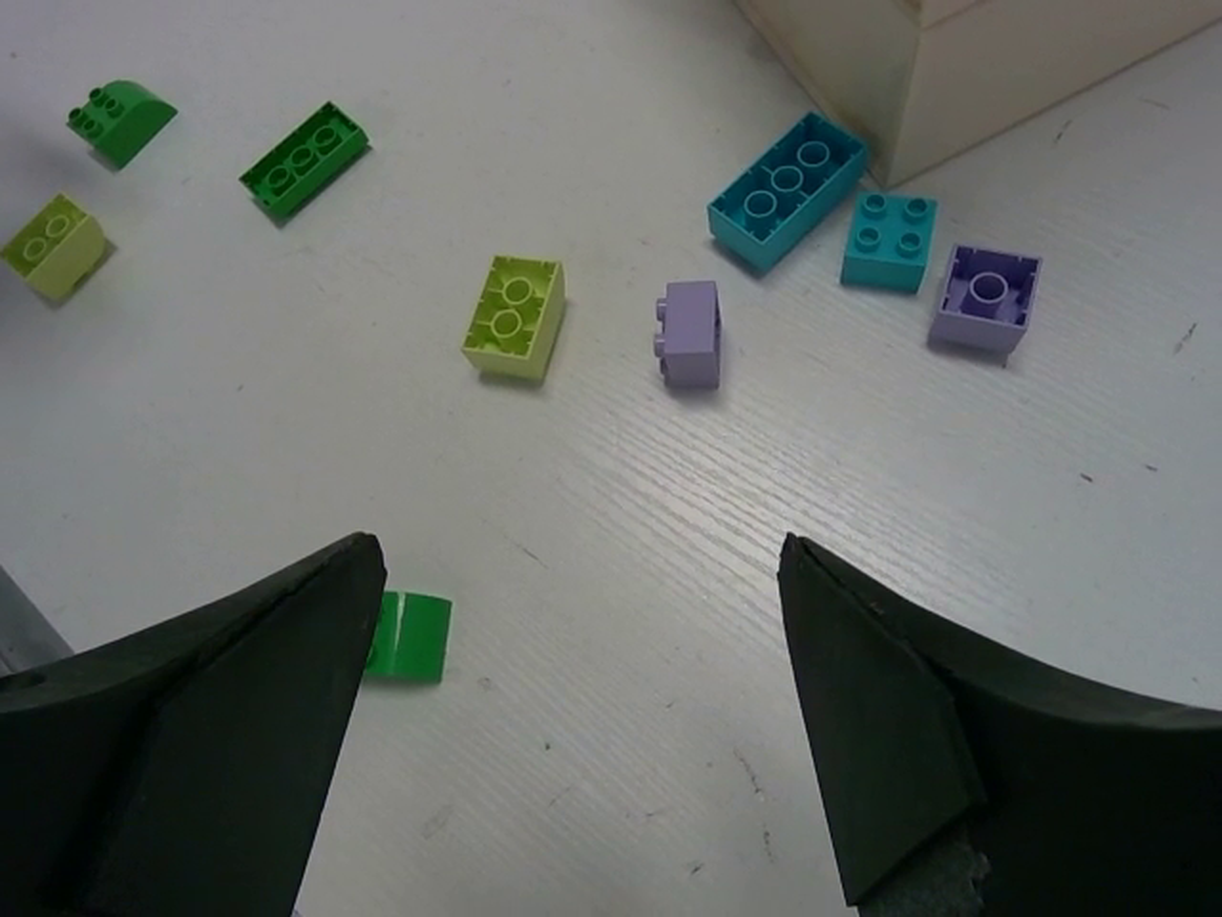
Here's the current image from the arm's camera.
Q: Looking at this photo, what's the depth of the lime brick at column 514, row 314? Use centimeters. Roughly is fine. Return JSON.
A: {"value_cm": 31}
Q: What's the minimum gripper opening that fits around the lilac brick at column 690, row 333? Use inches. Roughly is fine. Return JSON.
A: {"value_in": 1}
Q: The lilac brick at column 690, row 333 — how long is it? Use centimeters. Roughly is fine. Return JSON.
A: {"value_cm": 4}
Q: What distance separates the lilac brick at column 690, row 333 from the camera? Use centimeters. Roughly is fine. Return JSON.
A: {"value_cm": 28}
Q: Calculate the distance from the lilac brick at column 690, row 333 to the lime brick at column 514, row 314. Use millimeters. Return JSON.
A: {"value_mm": 78}
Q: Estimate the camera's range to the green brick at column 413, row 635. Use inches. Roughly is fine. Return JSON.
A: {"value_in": 11}
